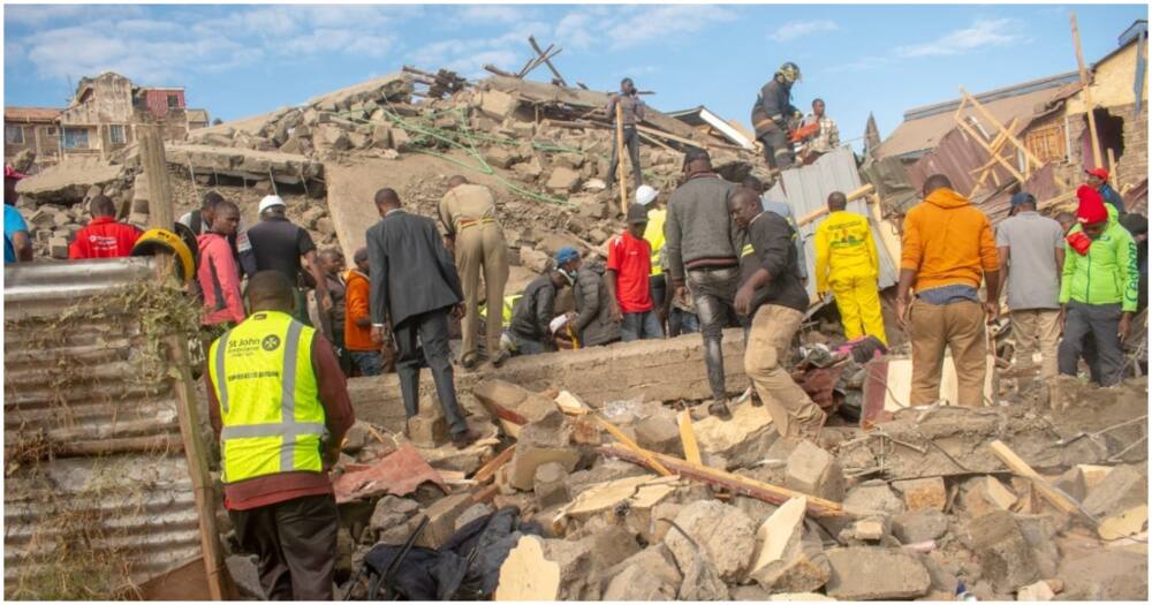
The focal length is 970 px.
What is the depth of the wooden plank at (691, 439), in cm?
637.5
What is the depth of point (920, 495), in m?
5.719
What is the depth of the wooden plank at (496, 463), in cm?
642.6
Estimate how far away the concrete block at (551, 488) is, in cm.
580.9
